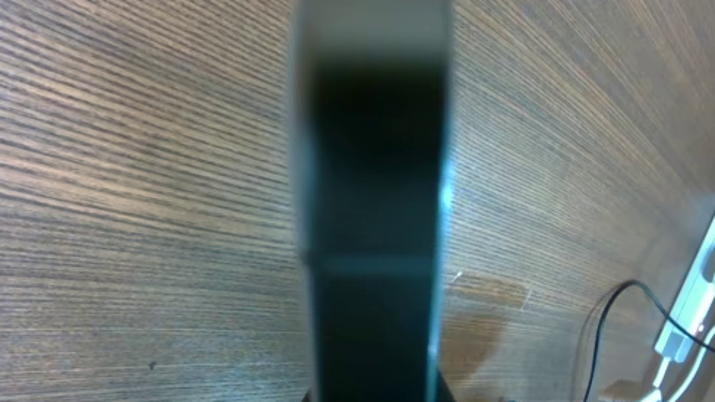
What is the distance between the camera and the spot at (481, 93) (centimeters)? Digits only.
23.9
What is the distance between the camera and the spot at (501, 317) (centimeters)? Digits only.
31.5
What is the distance between the camera and the spot at (107, 326) (centimeters)? Digits only.
16.5
What is the distance between the camera and the spot at (191, 128) (centimeters)? Digits only.
16.2
What is the distance between the camera and the spot at (463, 2) (centimeters)? Digits only.
21.5
What is the distance between the camera and the spot at (257, 122) (centimeters)? Digits only.
17.5
